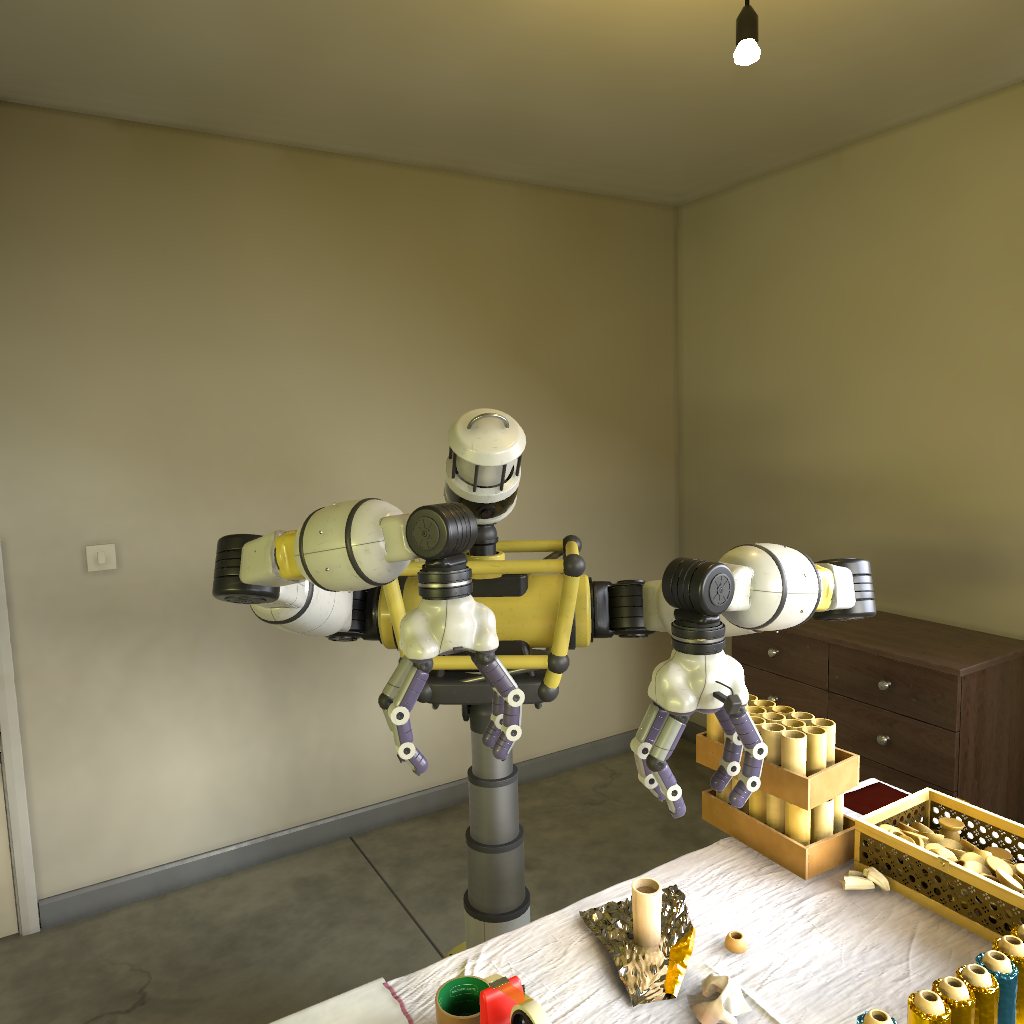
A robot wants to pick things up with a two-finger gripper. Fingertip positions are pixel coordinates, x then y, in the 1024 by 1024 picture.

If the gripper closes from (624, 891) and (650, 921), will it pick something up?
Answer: Yes

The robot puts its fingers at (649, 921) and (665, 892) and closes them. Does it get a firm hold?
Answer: Yes

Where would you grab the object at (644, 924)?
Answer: [[620, 906], [667, 917]]

